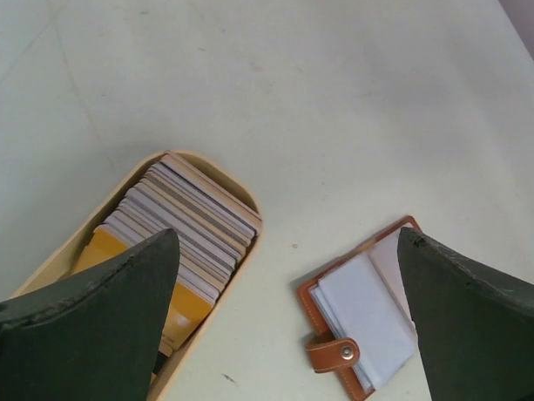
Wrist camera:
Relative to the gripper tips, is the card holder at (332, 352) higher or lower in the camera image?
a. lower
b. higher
a
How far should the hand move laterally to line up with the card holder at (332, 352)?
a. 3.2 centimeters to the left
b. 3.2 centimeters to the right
b
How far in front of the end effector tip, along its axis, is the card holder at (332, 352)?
0.6 centimeters.
